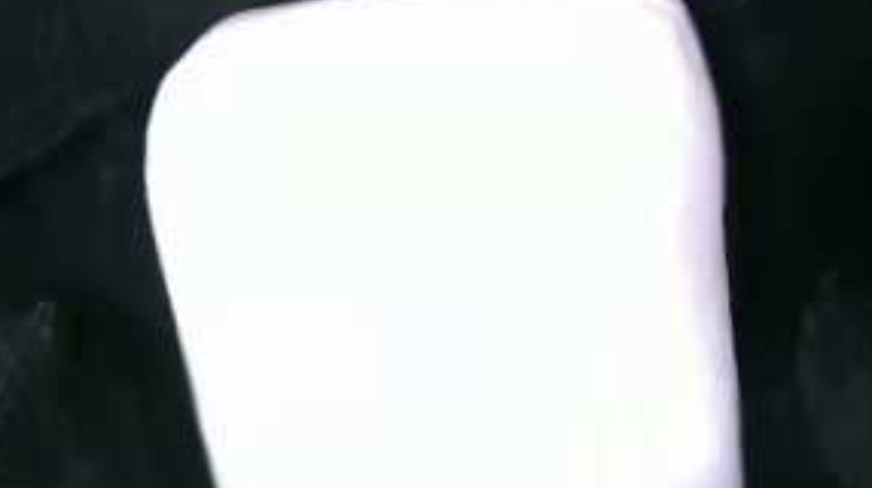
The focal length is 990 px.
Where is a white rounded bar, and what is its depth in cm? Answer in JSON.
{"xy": [452, 150], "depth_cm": 9.9}
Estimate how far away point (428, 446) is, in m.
0.107
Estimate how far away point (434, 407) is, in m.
0.105
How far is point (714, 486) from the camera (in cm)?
10.7
